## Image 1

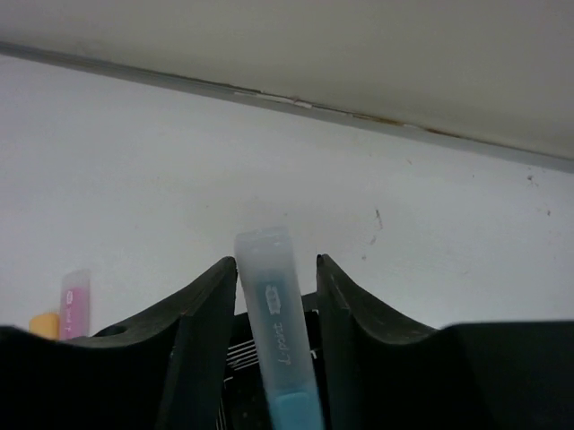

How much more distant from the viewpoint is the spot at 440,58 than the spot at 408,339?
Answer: 30.7 centimetres.
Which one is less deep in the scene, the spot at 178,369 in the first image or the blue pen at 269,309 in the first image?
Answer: The spot at 178,369 in the first image.
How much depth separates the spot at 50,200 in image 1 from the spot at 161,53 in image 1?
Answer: 8.9 centimetres.
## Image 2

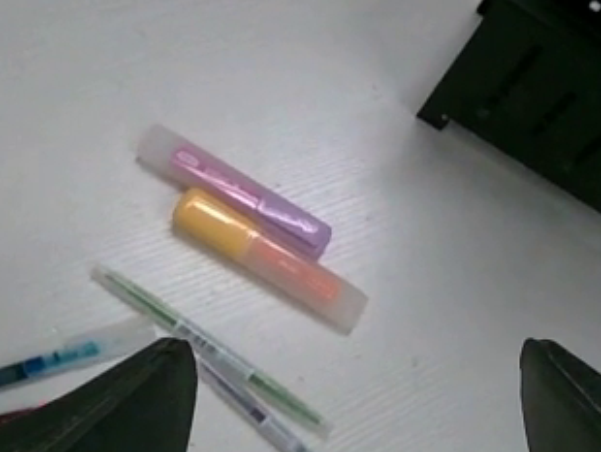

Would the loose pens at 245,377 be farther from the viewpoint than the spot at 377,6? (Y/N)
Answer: N.
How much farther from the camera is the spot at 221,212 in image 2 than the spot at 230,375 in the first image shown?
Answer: 23.9 centimetres.
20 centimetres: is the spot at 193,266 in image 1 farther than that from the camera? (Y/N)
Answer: Y.
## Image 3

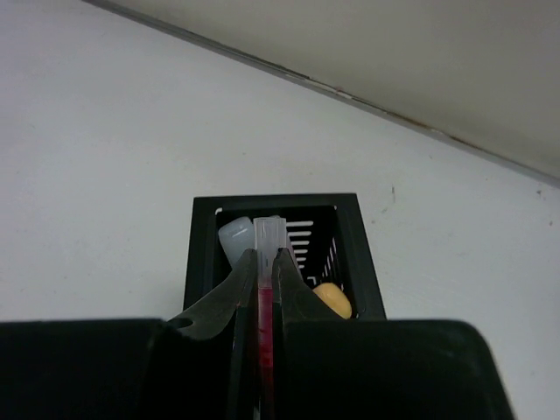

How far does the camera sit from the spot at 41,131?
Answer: 43.6 centimetres.
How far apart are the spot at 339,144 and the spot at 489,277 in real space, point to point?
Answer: 22.5 centimetres.
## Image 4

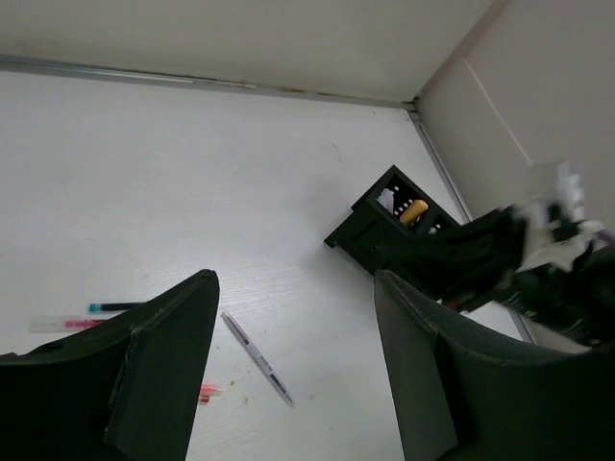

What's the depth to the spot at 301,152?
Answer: 69.2 centimetres.
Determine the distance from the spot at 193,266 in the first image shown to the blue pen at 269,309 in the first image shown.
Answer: 21.8 centimetres.
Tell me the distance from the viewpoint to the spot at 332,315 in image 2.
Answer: 42.6 centimetres.
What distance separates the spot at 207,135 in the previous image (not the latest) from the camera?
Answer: 44.4 centimetres.
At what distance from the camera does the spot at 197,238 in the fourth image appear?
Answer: 52.7 centimetres.
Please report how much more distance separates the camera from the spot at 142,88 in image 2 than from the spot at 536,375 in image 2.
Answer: 32.7 centimetres.
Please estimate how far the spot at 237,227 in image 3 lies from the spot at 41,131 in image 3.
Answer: 37.3 centimetres.
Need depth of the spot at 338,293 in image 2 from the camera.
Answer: 42.8 centimetres.
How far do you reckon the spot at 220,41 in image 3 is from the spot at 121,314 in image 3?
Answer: 46.9 centimetres.
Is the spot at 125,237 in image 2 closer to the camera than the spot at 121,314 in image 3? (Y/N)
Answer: N.
